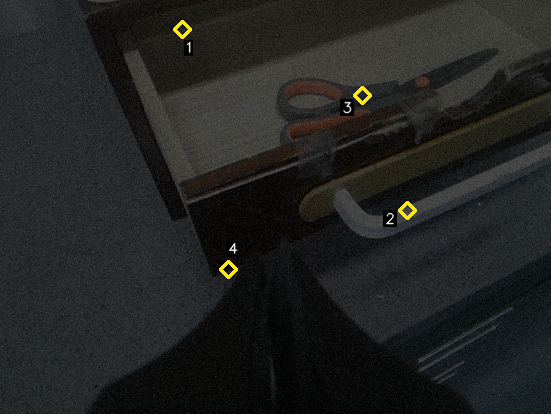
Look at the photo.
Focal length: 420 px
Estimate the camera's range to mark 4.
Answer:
240 mm
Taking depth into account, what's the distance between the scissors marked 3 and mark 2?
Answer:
120 mm
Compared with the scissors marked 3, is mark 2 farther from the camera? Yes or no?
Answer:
no
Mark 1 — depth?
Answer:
371 mm
